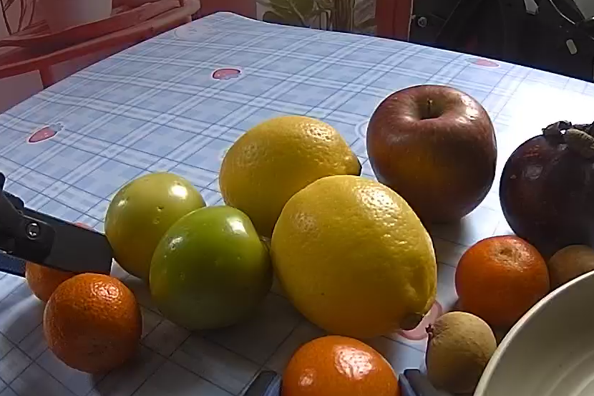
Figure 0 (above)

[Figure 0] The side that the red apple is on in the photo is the right.
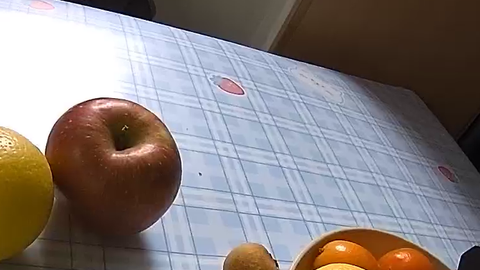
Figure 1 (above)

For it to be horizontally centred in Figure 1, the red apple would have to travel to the right.
